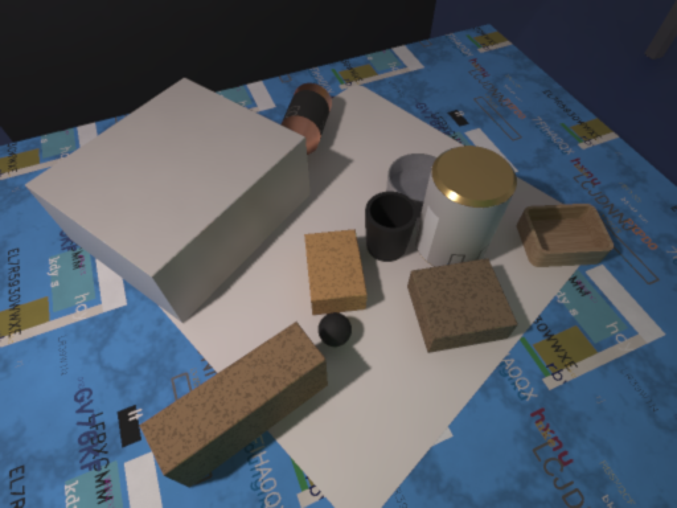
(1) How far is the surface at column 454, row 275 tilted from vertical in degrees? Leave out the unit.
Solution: 90
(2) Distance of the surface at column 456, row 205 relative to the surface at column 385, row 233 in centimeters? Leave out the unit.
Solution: 7.4
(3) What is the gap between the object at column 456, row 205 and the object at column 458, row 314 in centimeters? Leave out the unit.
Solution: 0.5
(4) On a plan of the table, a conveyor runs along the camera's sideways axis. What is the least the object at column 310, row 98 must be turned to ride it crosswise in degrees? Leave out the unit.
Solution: 12
